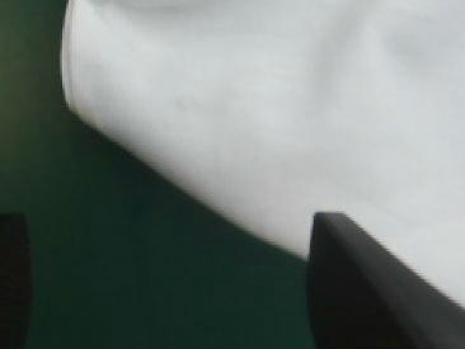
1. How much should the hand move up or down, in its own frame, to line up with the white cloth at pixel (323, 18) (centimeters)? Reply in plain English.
Roughly 3.0 cm up.
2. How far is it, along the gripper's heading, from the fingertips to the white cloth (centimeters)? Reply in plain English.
That'd be 6.6 cm.
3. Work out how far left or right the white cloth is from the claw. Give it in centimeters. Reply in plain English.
It's 4.2 cm to the right.
